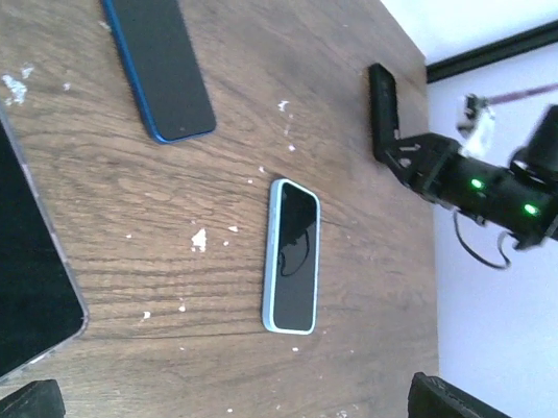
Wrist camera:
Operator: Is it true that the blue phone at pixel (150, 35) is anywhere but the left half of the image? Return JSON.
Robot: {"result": "no"}
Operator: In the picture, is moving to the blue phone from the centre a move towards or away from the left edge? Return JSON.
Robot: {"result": "towards"}
